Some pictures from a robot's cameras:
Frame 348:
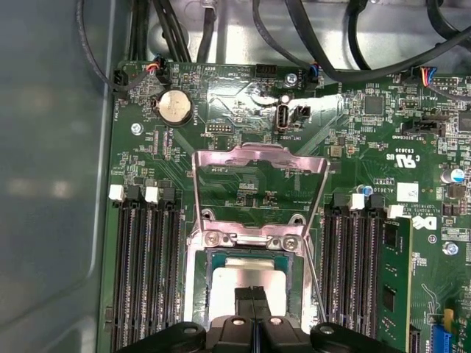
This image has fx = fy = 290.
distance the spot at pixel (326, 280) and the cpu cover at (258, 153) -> 86 mm
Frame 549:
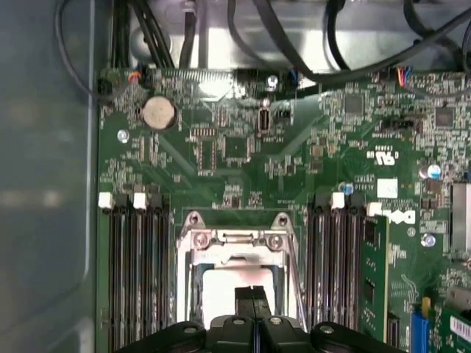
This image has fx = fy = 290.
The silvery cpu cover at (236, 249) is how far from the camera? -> 179 mm
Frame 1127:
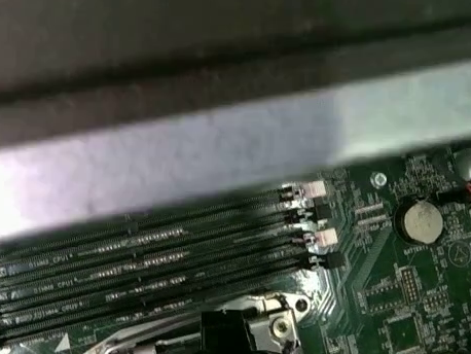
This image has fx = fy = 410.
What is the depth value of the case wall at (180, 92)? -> 32 mm
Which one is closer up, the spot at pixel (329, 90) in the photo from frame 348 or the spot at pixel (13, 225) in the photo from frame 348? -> the spot at pixel (13, 225) in the photo from frame 348
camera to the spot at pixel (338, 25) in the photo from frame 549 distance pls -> 198 mm
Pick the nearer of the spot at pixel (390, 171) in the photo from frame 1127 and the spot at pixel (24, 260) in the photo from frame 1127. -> the spot at pixel (24, 260) in the photo from frame 1127
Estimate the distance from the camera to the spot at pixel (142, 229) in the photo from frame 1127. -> 173 mm
